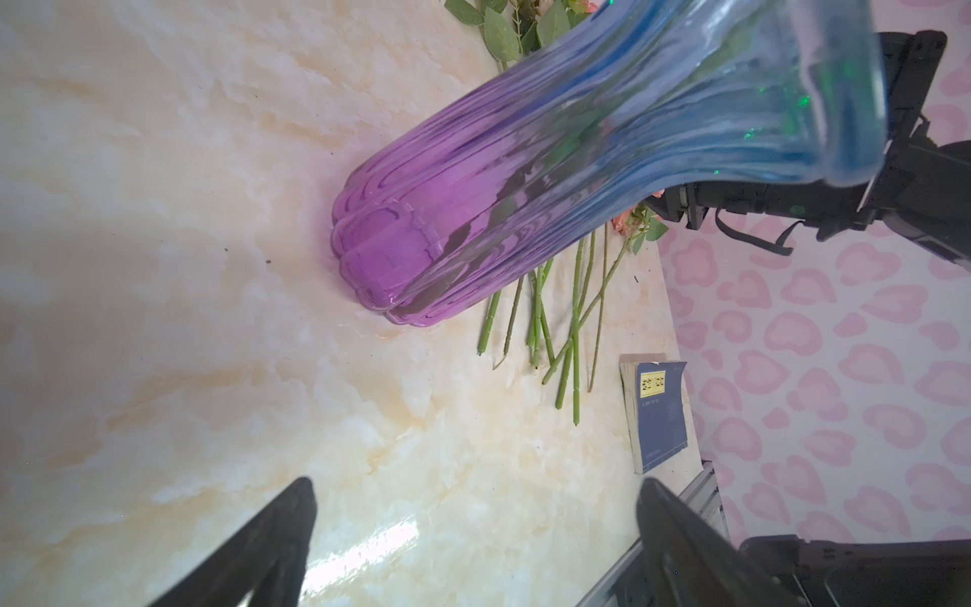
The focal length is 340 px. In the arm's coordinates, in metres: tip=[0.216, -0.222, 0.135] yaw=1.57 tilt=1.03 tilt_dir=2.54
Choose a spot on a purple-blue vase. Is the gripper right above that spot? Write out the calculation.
Purple-blue vase: at (679, 91)
Spot straight below the gripper: (305, 465)
Offset right in the image ≈ 0.018 m
Offset up in the image ≈ 0.099 m
Image right, in the arm's axes = (cos(yaw), sin(yaw)) = (cos(1.57), sin(1.57)) = (0.001, 1.000)
Image up, in the arm's axes = (-sin(yaw), cos(yaw)) = (-1.000, 0.001)
Move = offset right × image right + offset up × image up = 0.018 × (0.001, 1.000) + 0.099 × (-1.000, 0.001) = (-0.099, 0.018) m
Target = tip + move = (0.216, -0.222) + (-0.099, 0.018) = (0.117, -0.204) m
Distance to move = √((-0.099)² + 0.018²) = 0.101 m
Lined up (within 0.02 m)? 0.101 ≥ 0.02, so no
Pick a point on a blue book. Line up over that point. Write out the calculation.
Blue book: at (649, 380)
Spot straight below the gripper: (305, 465)
Offset right in the image ≈ 0.433 m
Offset up in the image ≈ 0.071 m
Image right, in the arm's axes = (cos(yaw), sin(yaw)) = (cos(1.57), sin(1.57)) = (0.001, 1.000)
Image up, in the arm's axes = (-sin(yaw), cos(yaw)) = (-1.000, 0.001)
Move = offset right × image right + offset up × image up = 0.433 × (0.001, 1.000) + 0.071 × (-1.000, 0.001) = (-0.071, 0.433) m
Target = tip + move = (0.216, -0.222) + (-0.071, 0.433) = (0.145, 0.211) m
Distance to move = √((-0.071)² + 0.433²) = 0.439 m
Lined up before moving (within 0.02 m)? 0.439 ≥ 0.02, so no
